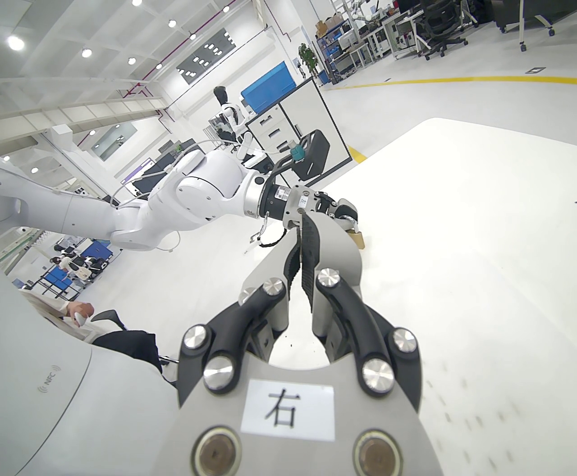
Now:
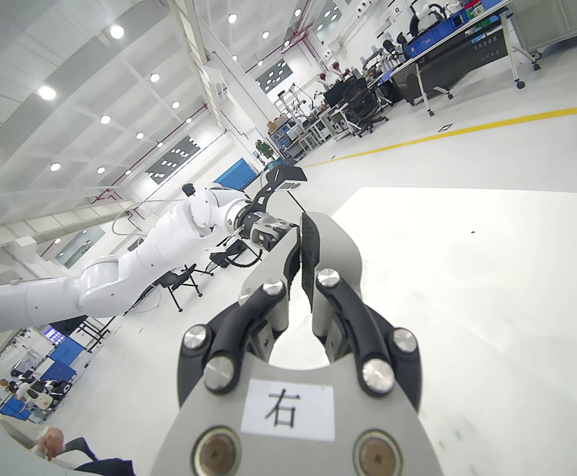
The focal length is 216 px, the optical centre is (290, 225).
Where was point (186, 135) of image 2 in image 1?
[221, 28]
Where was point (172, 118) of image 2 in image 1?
[208, 4]
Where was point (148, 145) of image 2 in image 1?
[180, 36]
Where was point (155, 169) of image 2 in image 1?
[187, 66]
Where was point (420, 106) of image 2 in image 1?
[512, 35]
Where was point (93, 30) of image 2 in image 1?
out of view
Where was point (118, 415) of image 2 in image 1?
[146, 296]
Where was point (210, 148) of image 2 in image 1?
[247, 48]
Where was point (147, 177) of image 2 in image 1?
[178, 74]
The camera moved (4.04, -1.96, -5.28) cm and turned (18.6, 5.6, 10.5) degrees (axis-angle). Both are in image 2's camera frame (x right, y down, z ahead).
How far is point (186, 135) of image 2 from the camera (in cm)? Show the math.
In image 1: (221, 28)
Lens distortion: too large to triangulate
Depth by eye ≈ 619.6 cm
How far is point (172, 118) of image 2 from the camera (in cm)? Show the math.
In image 1: (208, 4)
Lens distortion: too large to triangulate
Depth by eye ≈ 570.1 cm
